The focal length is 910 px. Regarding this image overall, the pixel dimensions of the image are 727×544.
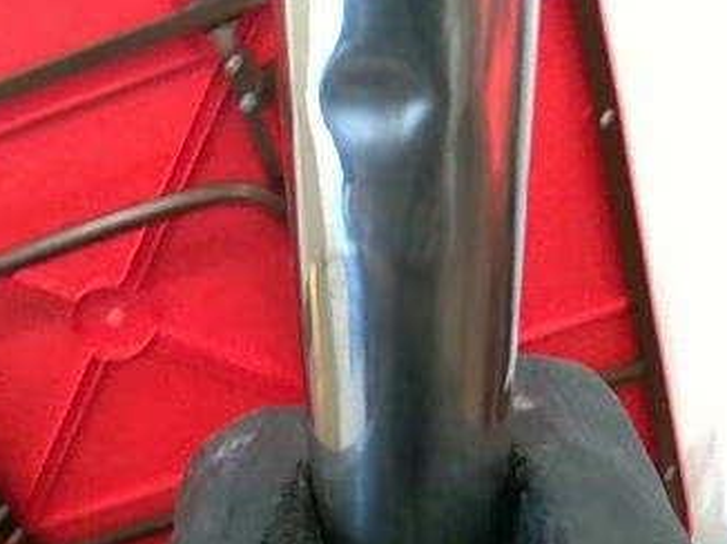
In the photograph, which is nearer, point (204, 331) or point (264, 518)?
point (264, 518)

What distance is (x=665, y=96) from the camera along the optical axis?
80.9cm

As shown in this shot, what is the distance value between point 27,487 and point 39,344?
0.152 meters

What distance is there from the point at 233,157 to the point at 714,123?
43.2cm

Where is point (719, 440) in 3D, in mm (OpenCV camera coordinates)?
(367, 175, 965)

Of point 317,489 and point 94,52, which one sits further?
point 94,52

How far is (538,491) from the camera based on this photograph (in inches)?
2.77

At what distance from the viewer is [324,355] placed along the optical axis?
7.0 centimetres

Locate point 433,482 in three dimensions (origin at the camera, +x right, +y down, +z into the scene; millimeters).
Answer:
(5, 16, 70)

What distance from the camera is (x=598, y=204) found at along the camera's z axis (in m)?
0.768

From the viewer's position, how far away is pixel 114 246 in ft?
2.348

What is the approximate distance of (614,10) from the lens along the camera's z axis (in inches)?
30.15

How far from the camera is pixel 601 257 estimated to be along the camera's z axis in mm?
787

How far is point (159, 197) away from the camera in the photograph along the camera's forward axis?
0.655 meters

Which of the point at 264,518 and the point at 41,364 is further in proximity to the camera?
the point at 41,364

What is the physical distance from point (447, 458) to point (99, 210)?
673 mm

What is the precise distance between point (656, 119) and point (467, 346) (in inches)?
31.54

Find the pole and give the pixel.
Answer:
(411, 96)
